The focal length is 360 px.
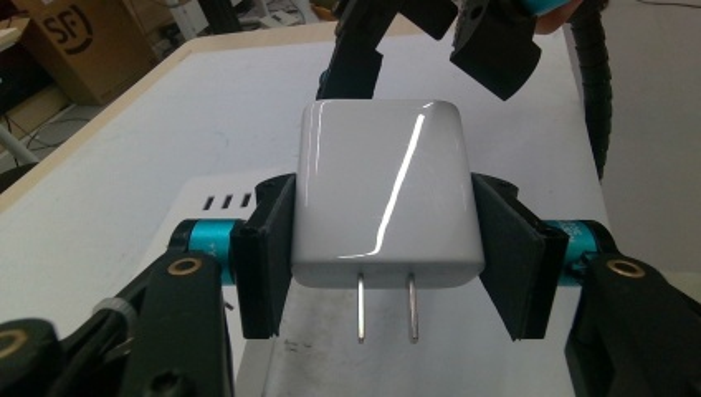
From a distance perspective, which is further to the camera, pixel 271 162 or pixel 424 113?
pixel 271 162

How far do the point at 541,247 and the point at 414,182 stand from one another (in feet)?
0.101

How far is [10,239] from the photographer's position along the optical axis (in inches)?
12.33

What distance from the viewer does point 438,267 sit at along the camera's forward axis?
7.9 centimetres

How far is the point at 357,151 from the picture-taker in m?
0.090

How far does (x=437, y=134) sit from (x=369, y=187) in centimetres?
2.3

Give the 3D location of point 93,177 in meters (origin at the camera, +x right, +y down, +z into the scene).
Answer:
(-0.257, -0.021, 0.355)

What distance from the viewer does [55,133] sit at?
203.7 cm

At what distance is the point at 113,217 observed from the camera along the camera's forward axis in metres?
0.304

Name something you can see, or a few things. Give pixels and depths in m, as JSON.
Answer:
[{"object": "white charger", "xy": [386, 194], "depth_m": 0.084}]

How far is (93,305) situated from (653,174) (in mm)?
1356

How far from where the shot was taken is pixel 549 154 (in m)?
0.253

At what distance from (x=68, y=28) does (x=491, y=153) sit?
2602 millimetres

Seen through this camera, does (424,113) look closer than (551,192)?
Yes

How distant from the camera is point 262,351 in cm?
18.3

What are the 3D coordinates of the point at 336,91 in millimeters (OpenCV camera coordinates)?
(-6, -47, 157)

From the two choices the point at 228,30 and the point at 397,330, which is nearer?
the point at 397,330

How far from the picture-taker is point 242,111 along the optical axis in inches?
15.18
